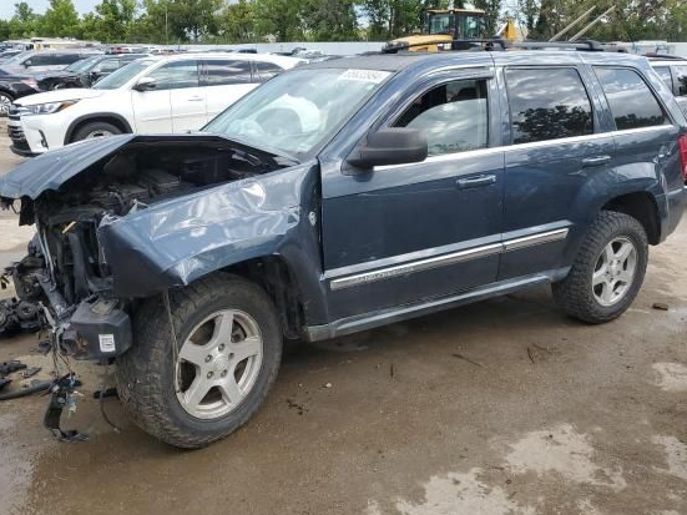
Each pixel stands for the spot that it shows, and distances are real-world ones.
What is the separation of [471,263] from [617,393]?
3.83 feet

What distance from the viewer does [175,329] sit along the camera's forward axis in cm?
300

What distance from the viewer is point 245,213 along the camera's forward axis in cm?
312

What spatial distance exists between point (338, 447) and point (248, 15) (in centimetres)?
6580

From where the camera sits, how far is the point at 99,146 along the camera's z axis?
343 centimetres

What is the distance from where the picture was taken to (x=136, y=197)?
11.7ft

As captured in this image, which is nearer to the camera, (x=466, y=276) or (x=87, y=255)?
(x=87, y=255)

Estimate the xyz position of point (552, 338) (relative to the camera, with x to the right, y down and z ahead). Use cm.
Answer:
(150, 58, 468)

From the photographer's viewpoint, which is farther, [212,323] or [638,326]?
[638,326]

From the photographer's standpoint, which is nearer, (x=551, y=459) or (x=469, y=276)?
(x=551, y=459)

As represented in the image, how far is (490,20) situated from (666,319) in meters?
46.6

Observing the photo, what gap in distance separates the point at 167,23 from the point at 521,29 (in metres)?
38.4

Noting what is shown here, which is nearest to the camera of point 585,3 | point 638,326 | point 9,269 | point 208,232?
point 208,232

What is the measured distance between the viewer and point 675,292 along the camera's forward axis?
5.75 metres

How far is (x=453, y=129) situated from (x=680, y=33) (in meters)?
47.5

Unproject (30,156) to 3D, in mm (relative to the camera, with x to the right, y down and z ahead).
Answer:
(-4902, -1582, 10328)

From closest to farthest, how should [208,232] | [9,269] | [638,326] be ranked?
[208,232] → [9,269] → [638,326]

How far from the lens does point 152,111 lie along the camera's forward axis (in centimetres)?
1038

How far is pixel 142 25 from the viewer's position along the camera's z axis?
66.5 m

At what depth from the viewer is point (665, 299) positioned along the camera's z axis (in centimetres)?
555

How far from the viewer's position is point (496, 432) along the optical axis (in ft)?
11.5

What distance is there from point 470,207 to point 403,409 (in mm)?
1248

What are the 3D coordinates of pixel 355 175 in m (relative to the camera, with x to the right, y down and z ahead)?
(0.07, -0.43, 3.46)
